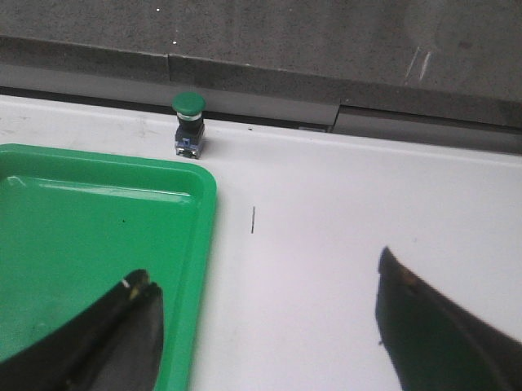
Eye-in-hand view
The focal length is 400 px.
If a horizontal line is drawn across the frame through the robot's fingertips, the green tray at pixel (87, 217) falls above it.
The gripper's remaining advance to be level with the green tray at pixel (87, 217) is 29.3 cm.
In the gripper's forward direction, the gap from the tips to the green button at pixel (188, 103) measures 37.2 cm.
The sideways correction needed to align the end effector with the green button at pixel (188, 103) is 8.8 cm to the left.
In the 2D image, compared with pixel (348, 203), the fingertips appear lower.
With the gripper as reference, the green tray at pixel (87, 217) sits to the left.
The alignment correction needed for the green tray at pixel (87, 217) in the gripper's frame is 18.8 cm to the left and 11.2 cm down.
